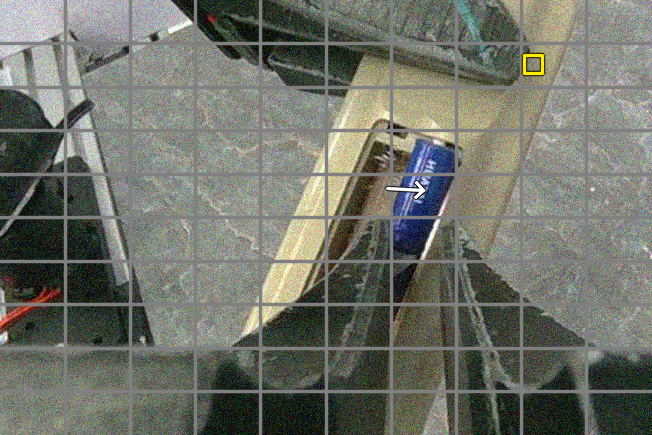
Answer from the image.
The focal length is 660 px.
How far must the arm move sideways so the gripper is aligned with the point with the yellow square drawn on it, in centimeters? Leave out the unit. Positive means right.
+2.9
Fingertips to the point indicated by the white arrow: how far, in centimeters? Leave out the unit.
1.0
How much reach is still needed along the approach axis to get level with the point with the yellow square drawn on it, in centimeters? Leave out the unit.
4.0
